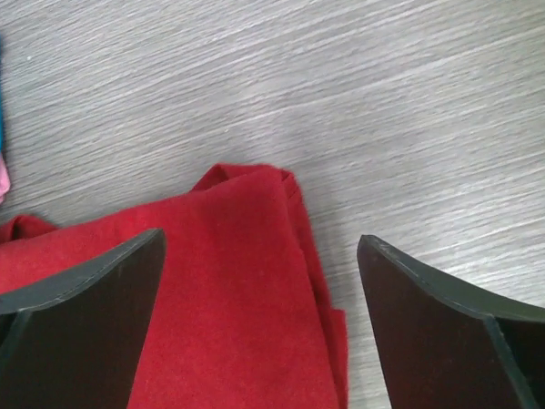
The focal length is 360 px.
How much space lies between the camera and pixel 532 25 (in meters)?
0.187

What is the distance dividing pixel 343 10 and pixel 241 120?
86 mm

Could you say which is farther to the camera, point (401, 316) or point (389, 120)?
point (389, 120)

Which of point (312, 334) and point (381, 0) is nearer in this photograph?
point (312, 334)

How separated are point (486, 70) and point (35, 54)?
278 mm

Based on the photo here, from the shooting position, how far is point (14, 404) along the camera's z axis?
0.066 meters

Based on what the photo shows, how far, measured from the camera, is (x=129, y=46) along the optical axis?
0.729 ft

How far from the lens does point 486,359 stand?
64mm

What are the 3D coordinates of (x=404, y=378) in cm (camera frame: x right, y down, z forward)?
(3.7, 4.9, 10.1)

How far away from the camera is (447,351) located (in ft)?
0.255

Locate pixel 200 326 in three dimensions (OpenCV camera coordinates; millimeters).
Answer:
(-36, 60, 175)

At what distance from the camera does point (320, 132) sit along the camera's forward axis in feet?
0.659

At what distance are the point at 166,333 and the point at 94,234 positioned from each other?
0.213 feet

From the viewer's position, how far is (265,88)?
0.207 metres

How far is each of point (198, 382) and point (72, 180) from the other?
145 millimetres

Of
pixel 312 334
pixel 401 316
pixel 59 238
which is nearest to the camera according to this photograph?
pixel 401 316

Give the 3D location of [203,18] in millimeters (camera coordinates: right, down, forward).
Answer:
(-42, -114, 216)

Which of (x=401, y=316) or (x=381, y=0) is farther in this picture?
(x=381, y=0)

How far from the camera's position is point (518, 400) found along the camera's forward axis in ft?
0.200

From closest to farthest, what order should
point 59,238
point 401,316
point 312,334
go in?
point 401,316
point 312,334
point 59,238

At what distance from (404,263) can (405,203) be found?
0.091m

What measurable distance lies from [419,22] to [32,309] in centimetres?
21.8

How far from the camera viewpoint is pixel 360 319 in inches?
7.55
